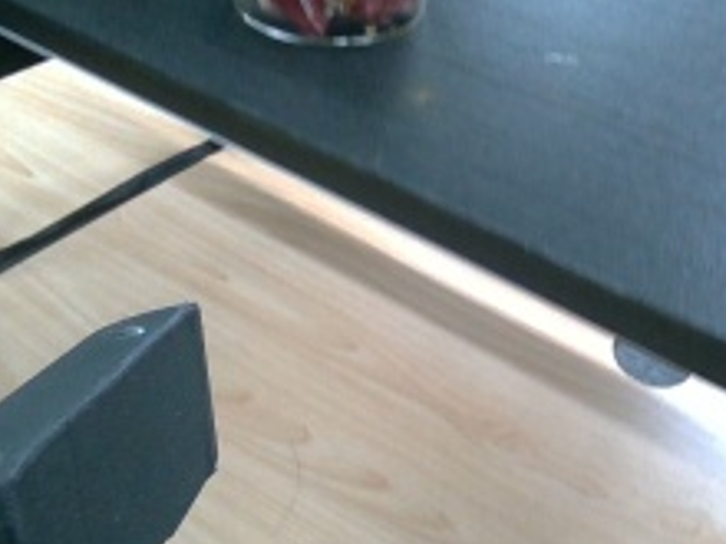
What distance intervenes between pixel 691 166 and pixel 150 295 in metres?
0.331

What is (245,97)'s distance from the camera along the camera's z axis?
20.2cm

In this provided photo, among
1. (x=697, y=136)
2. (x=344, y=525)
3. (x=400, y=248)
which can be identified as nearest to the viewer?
(x=697, y=136)

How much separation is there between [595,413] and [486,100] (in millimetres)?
223

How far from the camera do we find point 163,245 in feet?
1.535

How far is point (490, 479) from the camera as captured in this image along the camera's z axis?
34.1cm

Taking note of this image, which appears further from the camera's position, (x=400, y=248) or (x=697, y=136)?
(x=400, y=248)

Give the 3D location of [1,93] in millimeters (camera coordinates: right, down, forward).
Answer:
(-270, -136, 601)

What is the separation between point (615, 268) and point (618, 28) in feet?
0.424

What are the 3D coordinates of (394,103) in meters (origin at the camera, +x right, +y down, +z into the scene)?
(0.009, -0.047, 0.201)

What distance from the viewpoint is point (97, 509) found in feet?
0.233

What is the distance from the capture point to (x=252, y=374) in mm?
392

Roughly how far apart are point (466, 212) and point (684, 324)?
5.6cm

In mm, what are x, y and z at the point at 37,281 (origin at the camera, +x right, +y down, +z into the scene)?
(-182, 6, 446)

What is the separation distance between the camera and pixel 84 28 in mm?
229

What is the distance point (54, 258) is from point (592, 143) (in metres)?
0.363

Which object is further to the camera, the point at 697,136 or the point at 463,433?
the point at 463,433

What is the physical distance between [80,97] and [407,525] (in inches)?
17.15

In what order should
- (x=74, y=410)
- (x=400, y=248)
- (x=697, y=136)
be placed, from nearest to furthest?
(x=74, y=410), (x=697, y=136), (x=400, y=248)

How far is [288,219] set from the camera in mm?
485

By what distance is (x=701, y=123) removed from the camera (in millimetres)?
198

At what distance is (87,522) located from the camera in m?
0.070

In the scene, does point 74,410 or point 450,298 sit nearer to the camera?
point 74,410
